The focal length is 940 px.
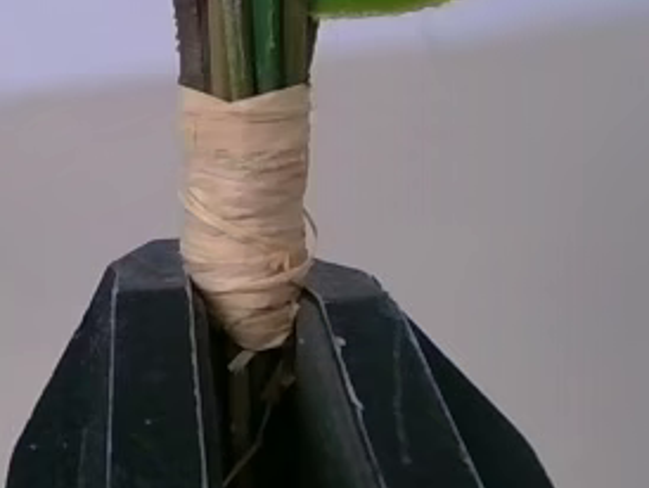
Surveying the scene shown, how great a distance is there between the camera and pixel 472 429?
0.071 meters

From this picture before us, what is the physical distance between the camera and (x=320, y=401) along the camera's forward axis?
0.075 meters

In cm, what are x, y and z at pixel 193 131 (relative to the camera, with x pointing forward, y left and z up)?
(8.2, 1.2, 1.0)

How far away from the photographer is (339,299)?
3.27 inches

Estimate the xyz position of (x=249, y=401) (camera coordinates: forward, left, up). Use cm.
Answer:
(8.4, 0.7, -1.4)

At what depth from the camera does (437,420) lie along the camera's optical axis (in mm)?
71

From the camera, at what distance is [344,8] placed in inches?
3.24

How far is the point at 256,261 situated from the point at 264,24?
0.067 feet

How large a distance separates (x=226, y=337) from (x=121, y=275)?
0.44 inches

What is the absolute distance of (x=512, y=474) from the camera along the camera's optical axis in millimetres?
69

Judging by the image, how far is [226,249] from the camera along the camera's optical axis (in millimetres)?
82

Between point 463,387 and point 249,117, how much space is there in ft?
0.091

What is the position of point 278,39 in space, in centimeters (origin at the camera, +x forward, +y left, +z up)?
(8.1, 0.4, 1.8)

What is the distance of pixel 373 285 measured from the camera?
3.38 inches

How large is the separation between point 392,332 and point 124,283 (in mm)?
24

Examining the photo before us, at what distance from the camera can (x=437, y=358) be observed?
77mm

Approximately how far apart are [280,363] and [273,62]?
0.087ft
